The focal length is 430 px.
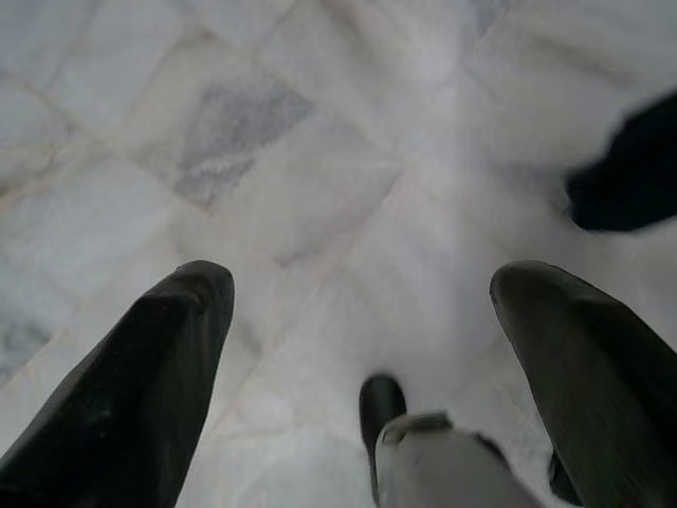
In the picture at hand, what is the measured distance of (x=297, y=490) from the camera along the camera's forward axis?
62.6 cm

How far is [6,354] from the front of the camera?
0.67 metres

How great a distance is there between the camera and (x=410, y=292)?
0.66m

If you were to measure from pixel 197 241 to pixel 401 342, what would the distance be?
13.97 inches

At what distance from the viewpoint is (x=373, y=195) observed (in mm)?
673

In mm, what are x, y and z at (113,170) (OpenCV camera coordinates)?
(-372, -133, 689)

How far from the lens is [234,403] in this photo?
0.64 meters

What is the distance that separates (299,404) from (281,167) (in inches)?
14.45

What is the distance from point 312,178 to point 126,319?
0.62 m

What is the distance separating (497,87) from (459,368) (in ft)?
1.49

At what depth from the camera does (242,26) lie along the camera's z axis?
27.61 inches

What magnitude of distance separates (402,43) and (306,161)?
9.82 inches

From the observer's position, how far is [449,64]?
0.69m

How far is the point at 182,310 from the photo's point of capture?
0.236 ft

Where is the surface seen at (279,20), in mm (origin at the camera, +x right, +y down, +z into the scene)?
(-104, -382, 700)

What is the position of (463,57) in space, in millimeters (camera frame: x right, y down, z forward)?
(197, -319, 695)

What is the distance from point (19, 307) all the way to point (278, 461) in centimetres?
47.6

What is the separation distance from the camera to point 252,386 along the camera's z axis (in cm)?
64.4
